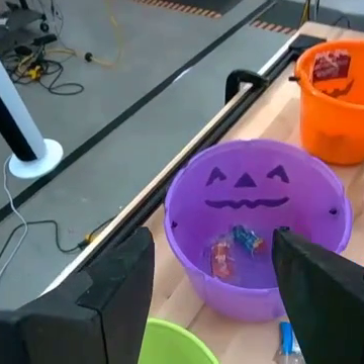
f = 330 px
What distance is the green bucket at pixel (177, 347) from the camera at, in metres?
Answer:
0.276 m
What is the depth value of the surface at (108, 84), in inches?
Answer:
88.5 in
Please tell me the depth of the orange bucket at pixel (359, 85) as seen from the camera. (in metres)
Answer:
0.512 m
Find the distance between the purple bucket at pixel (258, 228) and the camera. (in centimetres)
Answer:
43.1 cm
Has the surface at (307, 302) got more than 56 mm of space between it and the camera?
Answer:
yes
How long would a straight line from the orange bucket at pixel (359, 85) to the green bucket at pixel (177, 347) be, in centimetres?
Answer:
47.1 cm
